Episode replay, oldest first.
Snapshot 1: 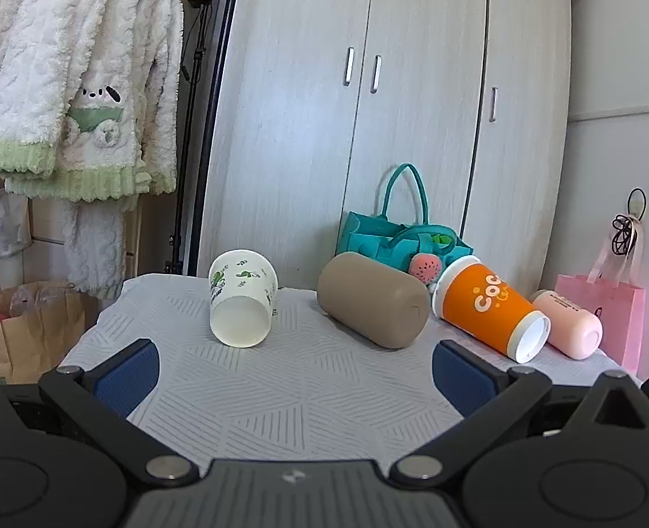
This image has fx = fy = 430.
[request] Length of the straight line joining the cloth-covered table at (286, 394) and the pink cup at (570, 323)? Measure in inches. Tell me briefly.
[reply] I'd say 14.3 inches.
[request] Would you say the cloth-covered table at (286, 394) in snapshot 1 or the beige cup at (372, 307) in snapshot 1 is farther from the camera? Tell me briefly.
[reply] The beige cup is further.
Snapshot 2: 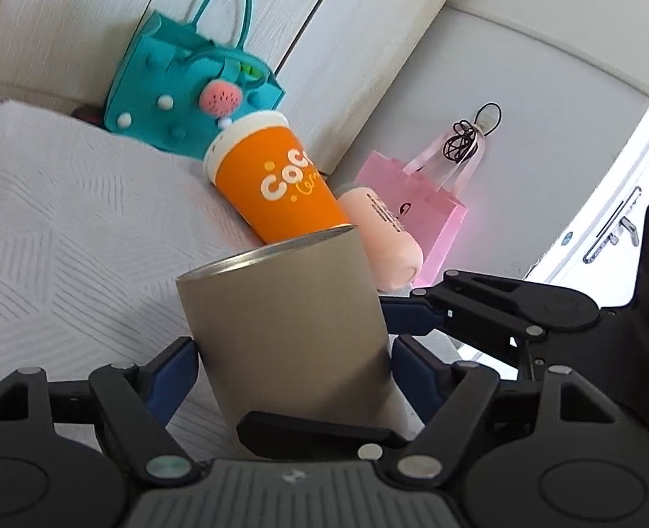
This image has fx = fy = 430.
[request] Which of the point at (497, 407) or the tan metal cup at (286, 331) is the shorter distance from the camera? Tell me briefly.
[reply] The point at (497, 407), it seems.
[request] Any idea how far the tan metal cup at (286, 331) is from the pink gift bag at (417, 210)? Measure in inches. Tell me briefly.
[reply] I get 34.2 inches.
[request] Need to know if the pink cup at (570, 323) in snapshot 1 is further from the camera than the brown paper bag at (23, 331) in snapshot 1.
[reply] No
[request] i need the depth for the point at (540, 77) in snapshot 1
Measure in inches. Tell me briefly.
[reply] It's 43.6 inches away.
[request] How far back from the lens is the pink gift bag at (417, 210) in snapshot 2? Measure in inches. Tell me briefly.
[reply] It's about 37.7 inches away.
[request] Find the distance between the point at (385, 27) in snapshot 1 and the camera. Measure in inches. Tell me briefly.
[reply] I'd estimate 38.6 inches.
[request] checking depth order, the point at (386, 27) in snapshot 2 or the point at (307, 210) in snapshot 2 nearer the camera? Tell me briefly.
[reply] The point at (307, 210) in snapshot 2 is closer.
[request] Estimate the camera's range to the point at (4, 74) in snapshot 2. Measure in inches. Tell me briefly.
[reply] It's 23.8 inches away.
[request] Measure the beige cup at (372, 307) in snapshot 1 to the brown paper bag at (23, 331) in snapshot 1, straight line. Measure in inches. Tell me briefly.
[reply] Approximately 31.0 inches.
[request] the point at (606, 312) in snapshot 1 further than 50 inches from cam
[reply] No
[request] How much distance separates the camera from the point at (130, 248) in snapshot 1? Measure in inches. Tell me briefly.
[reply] The camera is 42.8 inches from the point at (130, 248) in snapshot 1.
